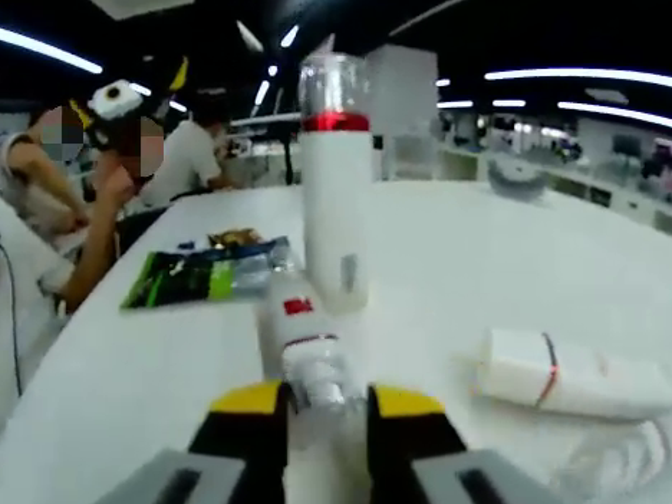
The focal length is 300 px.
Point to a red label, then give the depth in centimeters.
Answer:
(297, 306), 15.5 centimeters

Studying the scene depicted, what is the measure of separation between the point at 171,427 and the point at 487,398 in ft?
0.516

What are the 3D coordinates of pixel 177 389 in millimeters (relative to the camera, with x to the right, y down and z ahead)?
(-84, 74, 132)

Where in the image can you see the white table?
(474, 273)

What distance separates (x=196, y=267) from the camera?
0.840ft

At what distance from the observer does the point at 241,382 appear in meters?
0.144

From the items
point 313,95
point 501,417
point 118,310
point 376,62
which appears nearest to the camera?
point 501,417

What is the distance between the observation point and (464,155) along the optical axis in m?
2.947

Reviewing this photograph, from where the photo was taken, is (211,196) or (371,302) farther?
(211,196)

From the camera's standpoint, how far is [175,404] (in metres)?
0.123

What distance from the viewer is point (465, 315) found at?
0.662 ft

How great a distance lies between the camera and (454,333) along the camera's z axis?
18.1 cm

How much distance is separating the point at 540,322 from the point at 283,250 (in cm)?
24.4

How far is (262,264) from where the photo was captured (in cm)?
26.7

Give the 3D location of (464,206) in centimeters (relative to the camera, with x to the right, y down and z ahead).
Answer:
(24.9, -8.9, 54.3)

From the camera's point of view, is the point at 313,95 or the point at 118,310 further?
the point at 118,310

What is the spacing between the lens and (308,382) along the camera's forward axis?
4.29 inches

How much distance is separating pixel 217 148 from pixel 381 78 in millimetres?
3791

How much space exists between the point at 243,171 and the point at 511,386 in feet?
6.413

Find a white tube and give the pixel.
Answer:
[570, 374]
